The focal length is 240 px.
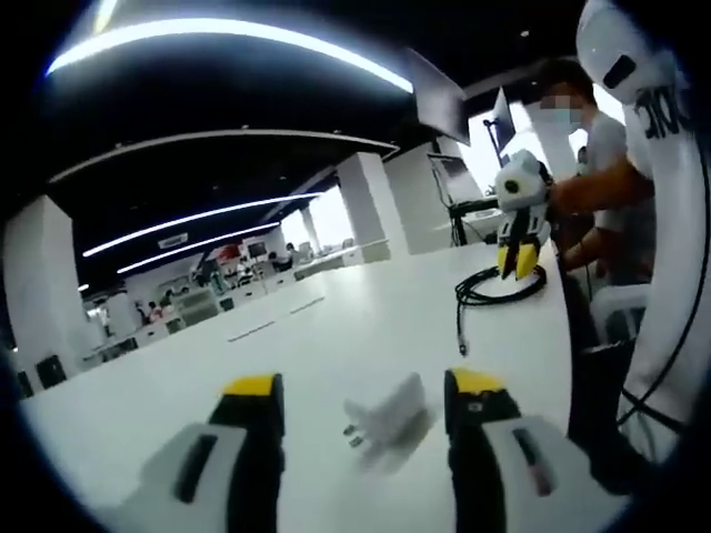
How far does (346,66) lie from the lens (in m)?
1.968

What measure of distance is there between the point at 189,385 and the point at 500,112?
1953mm

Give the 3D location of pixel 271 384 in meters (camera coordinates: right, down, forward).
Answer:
(-0.039, 0.054, 0.090)

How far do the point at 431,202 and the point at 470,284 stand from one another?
4802 mm

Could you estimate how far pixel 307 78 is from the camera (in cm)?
200.3

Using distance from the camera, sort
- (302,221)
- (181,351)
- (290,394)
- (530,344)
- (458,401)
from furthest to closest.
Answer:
(302,221) > (181,351) > (290,394) > (530,344) > (458,401)

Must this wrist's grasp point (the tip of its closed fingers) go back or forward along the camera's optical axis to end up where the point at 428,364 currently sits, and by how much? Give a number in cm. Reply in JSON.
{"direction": "forward", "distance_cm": 7.8}

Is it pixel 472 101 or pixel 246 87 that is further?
pixel 472 101

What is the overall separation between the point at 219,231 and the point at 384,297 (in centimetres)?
627.3

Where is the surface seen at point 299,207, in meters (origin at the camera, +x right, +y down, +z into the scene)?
(-1.659, -1.623, 6.204)

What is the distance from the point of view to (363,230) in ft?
15.740

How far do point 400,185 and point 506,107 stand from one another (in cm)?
424.4

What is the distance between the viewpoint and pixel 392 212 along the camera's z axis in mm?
4749

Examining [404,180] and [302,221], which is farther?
[302,221]

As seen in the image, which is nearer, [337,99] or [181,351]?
[181,351]

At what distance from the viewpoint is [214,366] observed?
1.090ft

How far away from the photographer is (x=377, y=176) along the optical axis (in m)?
4.646

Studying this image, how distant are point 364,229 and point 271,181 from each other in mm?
2266

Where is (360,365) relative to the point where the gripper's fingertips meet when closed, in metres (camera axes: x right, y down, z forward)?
(0.004, 0.060, 0.117)

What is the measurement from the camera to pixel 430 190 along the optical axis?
4703 mm

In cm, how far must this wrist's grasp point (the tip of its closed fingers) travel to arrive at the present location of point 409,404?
5.3

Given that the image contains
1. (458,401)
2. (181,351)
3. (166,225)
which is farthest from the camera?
(166,225)

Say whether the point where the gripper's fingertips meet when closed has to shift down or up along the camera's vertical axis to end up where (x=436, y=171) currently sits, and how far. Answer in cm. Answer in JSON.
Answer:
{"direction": "up", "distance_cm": 43.4}

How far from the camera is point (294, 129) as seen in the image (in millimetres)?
2965

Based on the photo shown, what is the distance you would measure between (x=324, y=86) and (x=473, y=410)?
125.68 inches

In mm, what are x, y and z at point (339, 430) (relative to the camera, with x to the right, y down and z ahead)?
(-15, 127, 147)

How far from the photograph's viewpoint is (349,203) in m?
4.883
